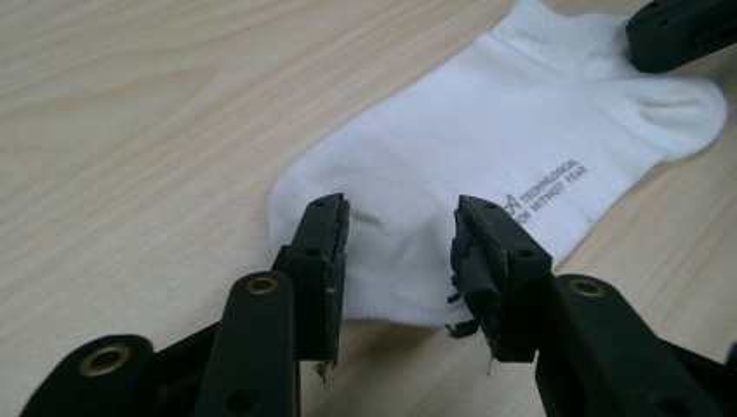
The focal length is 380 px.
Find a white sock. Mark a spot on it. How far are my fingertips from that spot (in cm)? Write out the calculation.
Where the fingertips would meet: pixel (400, 233), depth ~ 11.4 cm
White sock: pixel (536, 125), depth ~ 14.3 cm
Ahead = object depth - fingertip depth = 14.3 - 11.4 = 2.9 cm
Right of the fingertips ~ 5.4 cm
Down from the fingertips ~ -3.9 cm
Total distance = sqrt(ahead**2 + right**2 + down**2) = sqrt(2.9**2 + 5.4**2 + (-3.9)**2) = 7.3 cm
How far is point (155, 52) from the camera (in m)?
0.144
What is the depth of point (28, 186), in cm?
11.5
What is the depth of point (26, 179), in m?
0.116
